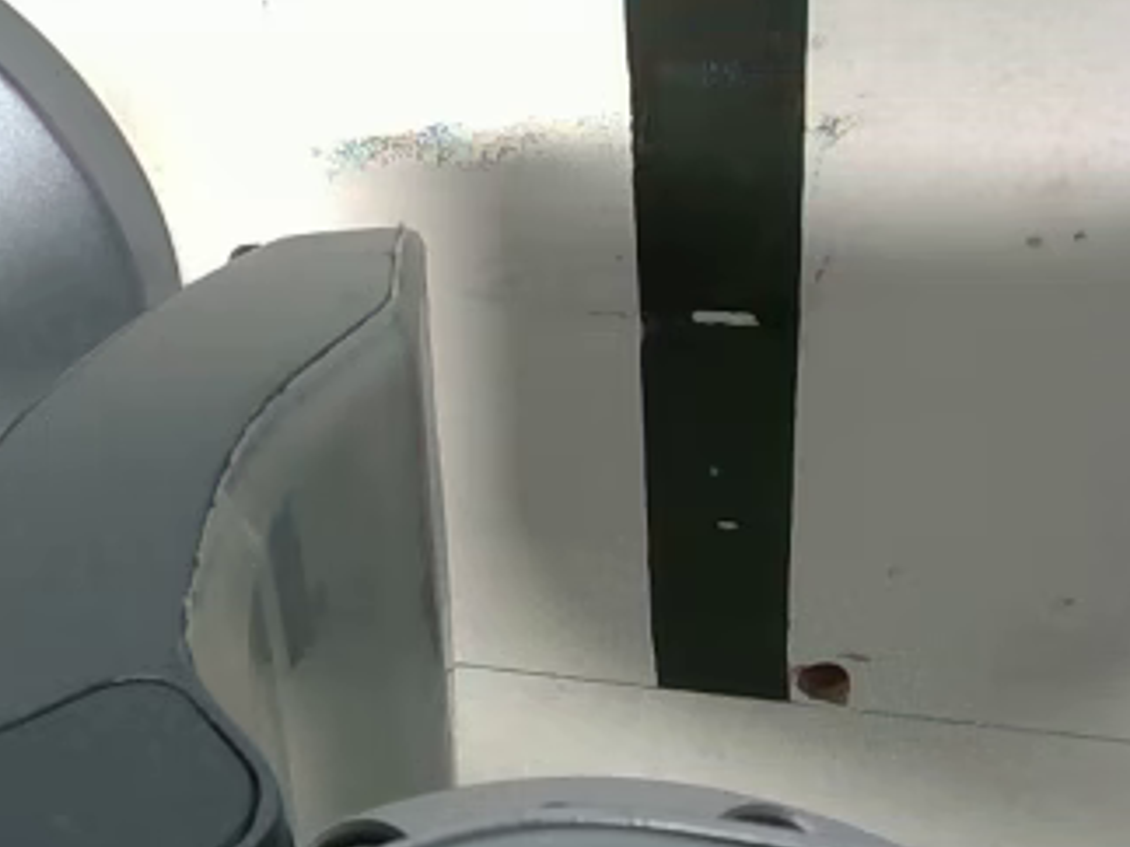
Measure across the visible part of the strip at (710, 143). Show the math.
Physical size: about 1.9 cm
Edges: (634, 143), (802, 143)
Size in pixels = 802 - 634 = 168 px
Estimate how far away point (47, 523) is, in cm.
8.6
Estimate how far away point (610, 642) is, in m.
0.21
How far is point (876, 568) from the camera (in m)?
0.19
